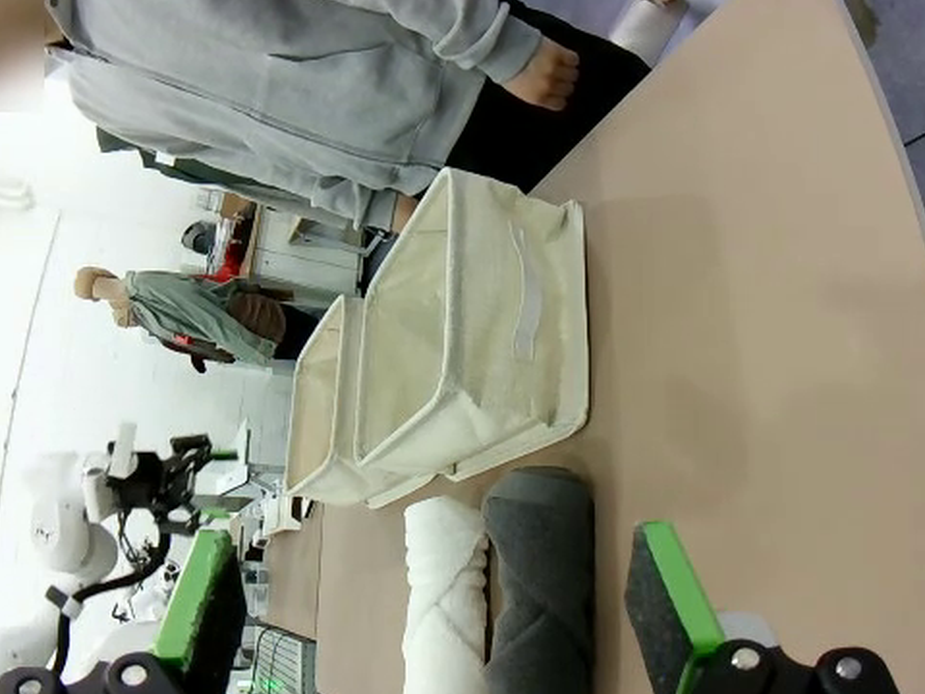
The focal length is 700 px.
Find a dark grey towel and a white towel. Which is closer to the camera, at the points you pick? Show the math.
Dark grey towel: pixel (537, 511), depth ≈ 50.9 cm
White towel: pixel (448, 609), depth ≈ 61.8 cm
Comparison: 50.9 < 61.8
Closer to the camera: dark grey towel
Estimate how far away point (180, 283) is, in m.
2.53
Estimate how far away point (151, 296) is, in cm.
250.0
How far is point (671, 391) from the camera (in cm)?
47.8
